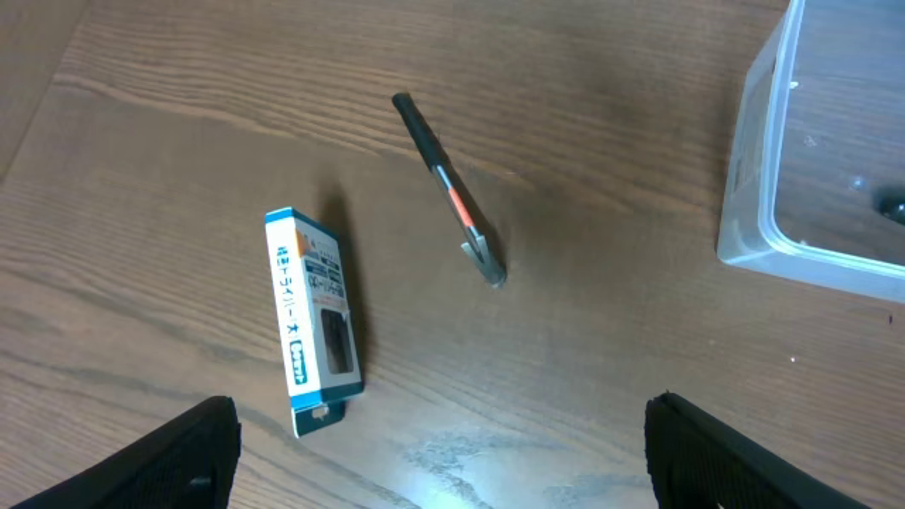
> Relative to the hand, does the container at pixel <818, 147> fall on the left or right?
right
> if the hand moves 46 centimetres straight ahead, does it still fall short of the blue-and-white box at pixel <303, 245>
no
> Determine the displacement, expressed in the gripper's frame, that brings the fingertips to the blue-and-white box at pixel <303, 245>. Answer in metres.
left: 0.104 metres, down: 0.059 metres and forward: 0.213 metres
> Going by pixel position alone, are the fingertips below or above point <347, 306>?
below
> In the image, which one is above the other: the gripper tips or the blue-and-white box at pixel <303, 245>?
the blue-and-white box at pixel <303, 245>
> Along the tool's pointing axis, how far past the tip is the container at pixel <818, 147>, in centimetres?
approximately 27.4 centimetres
